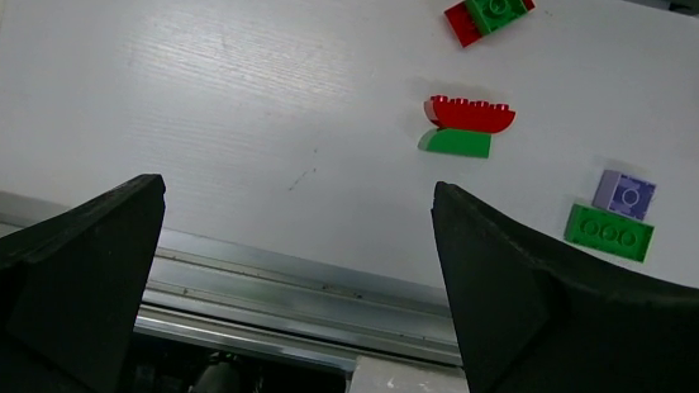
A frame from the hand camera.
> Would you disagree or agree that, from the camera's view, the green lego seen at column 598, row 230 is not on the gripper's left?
agree
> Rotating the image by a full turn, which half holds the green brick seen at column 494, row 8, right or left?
right
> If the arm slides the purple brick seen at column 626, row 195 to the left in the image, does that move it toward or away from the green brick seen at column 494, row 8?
toward
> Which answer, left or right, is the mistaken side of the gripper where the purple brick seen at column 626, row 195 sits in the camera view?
left
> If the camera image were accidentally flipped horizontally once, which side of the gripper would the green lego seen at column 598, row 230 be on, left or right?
left
